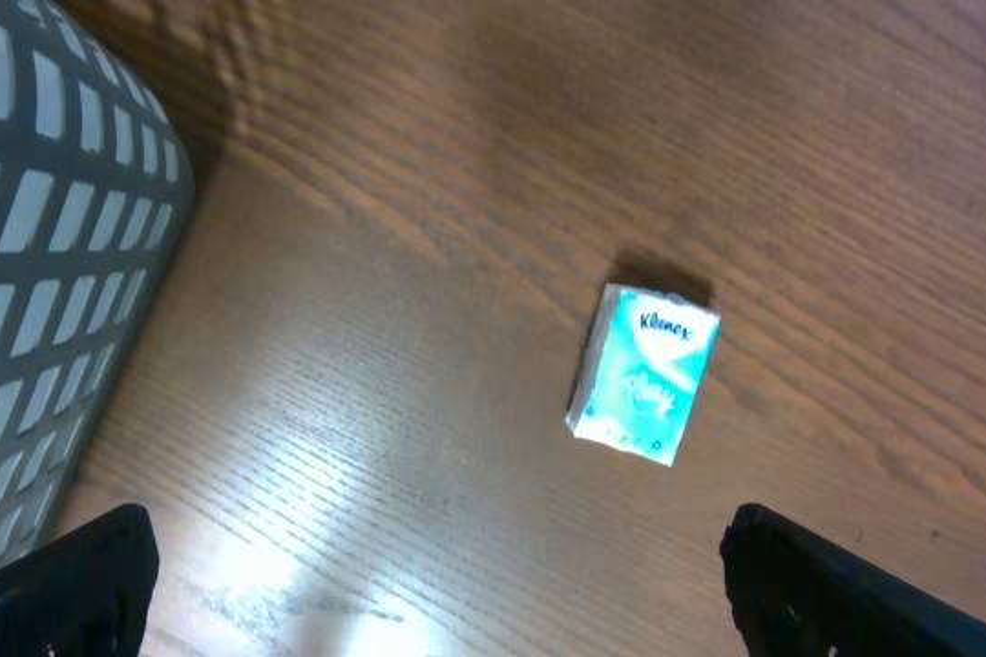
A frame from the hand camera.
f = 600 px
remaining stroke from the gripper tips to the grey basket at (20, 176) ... 8 centimeters.
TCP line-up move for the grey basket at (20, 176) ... Left by 11 centimeters; up by 4 centimeters.
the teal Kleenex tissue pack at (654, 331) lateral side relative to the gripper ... Right.
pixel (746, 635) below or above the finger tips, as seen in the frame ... Below.
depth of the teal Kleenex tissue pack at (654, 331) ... 27 centimeters.
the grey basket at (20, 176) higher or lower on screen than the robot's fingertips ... Higher.
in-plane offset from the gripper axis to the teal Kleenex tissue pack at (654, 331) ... Right by 10 centimeters; down by 5 centimeters.
